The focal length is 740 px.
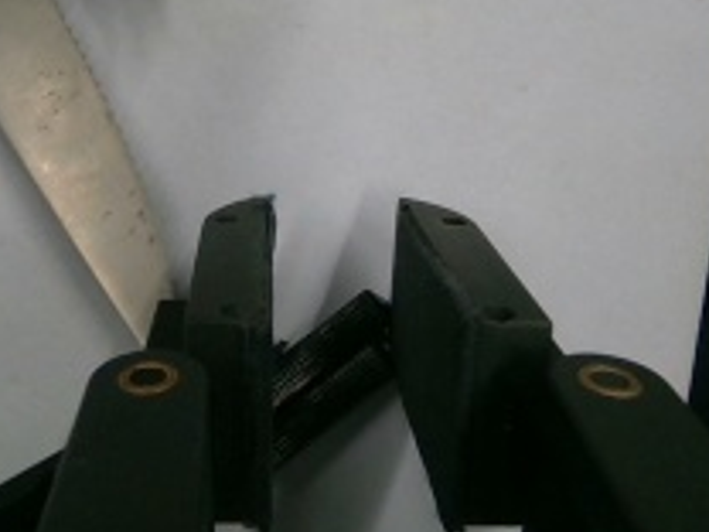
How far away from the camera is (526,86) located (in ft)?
0.429

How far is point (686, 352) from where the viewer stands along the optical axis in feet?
0.392

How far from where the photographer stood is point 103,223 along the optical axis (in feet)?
0.362

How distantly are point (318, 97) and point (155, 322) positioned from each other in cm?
5.3

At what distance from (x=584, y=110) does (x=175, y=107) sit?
0.070 meters

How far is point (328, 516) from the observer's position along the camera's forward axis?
0.348 ft

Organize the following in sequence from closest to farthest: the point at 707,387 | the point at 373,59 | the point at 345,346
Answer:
the point at 345,346, the point at 373,59, the point at 707,387

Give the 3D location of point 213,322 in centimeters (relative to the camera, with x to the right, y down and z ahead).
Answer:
(-1.4, 0.5, 7.2)

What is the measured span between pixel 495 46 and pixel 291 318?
6.1cm

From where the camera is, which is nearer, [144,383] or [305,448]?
[144,383]

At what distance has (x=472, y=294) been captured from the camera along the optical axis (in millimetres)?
78

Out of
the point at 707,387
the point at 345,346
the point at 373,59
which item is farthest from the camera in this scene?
the point at 707,387

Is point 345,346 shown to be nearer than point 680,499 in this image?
No

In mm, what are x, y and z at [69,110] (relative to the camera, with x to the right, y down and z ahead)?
(-46, -25, 115)

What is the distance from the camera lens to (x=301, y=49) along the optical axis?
0.420ft

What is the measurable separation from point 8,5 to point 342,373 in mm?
84

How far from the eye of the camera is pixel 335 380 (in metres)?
0.110

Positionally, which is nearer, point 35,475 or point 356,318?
point 35,475

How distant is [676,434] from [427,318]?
0.092ft

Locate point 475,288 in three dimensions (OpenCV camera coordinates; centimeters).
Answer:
(1.2, 0.2, 7.9)

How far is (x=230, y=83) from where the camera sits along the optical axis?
4.90 inches

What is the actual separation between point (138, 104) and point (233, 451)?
2.77 inches

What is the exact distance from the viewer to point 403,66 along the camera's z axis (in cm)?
12.9
